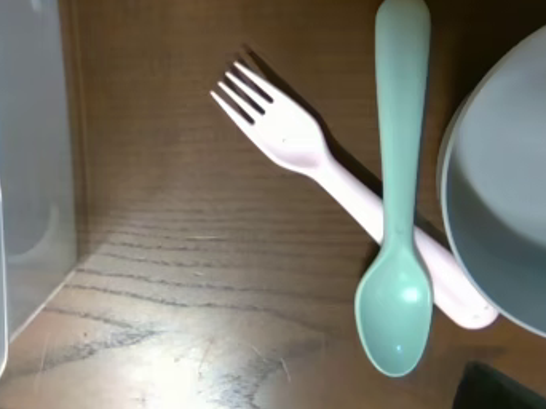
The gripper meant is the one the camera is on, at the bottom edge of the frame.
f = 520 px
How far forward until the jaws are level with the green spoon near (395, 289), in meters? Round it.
0.12 m
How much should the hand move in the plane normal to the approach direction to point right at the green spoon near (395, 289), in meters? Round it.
0.08 m to the right, 0.06 m down
